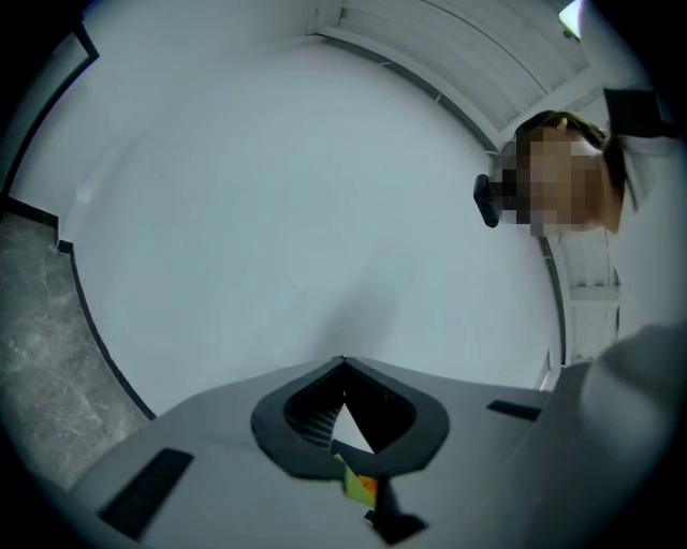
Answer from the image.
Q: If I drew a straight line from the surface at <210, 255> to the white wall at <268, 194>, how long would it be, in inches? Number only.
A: 11.4
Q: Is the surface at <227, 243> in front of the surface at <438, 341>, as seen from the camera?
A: Yes.
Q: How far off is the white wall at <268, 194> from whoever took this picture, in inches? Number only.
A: 20.0
